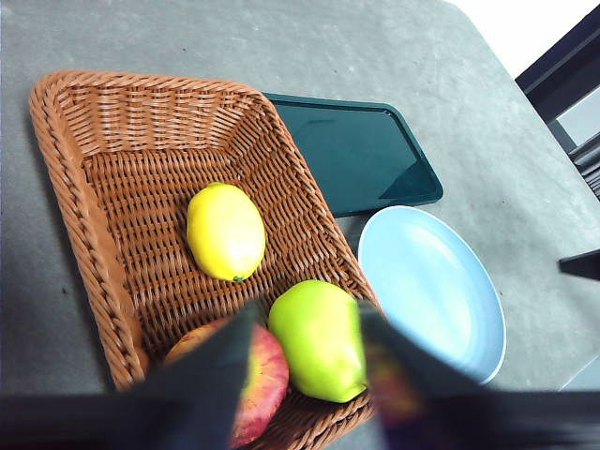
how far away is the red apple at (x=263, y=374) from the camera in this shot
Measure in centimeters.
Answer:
Looks like 24.4 cm.
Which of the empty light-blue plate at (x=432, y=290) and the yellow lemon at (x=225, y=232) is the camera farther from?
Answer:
I'd go with the empty light-blue plate.
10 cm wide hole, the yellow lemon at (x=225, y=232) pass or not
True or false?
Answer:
true
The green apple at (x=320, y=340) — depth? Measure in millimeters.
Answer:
Its depth is about 275 mm.
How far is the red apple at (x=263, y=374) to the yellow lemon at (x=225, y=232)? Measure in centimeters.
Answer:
About 10.3 cm apart.
